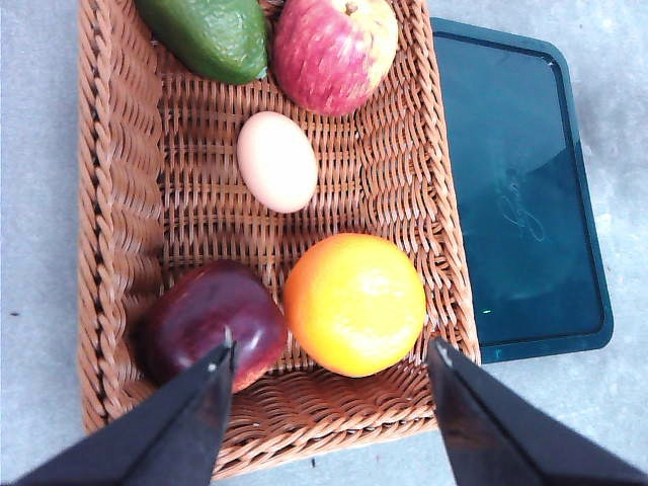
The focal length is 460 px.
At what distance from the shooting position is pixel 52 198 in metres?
0.25

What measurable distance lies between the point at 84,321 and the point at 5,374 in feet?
0.26

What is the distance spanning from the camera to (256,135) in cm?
25.4

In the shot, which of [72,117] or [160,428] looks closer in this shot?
[160,428]

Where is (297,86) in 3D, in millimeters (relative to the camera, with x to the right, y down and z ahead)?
(-24, -92, 272)

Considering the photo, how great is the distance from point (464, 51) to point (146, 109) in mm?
264

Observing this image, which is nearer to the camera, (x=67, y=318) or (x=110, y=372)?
(x=110, y=372)

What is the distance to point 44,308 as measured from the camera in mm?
240

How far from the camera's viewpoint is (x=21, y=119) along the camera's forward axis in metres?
0.25

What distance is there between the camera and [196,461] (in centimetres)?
9.5

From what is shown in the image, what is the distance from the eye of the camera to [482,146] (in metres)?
0.38

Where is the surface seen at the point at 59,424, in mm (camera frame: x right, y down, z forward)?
(-140, 92, 233)

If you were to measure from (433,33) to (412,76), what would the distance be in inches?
4.13

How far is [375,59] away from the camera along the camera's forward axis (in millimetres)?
260

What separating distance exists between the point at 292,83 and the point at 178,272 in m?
0.13

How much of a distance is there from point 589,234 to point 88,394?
0.39m

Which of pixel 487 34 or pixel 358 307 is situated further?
pixel 487 34

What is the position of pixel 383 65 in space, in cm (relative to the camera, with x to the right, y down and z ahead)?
(2.7, -10.3, 26.8)

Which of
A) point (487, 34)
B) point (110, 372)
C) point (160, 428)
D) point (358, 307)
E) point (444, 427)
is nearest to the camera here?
point (160, 428)

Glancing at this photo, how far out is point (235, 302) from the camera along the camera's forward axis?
207 mm

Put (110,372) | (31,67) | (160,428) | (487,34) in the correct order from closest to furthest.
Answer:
(160,428) → (110,372) → (31,67) → (487,34)

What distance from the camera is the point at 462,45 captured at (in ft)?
1.27
